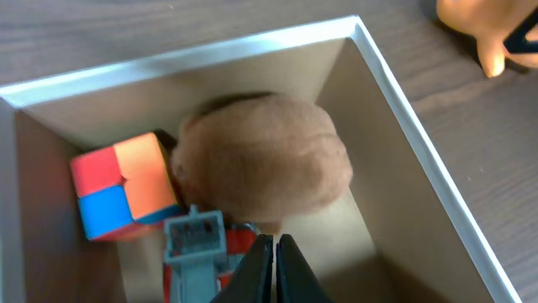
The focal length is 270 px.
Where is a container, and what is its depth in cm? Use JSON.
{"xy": [395, 247], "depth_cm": 18.4}
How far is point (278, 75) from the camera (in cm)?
17.9
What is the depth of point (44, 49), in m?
0.24
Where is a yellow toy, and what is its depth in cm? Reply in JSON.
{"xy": [488, 19], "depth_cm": 26.3}
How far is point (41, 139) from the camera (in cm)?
14.0
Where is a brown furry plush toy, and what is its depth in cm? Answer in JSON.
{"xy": [262, 167], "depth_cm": 13.4}
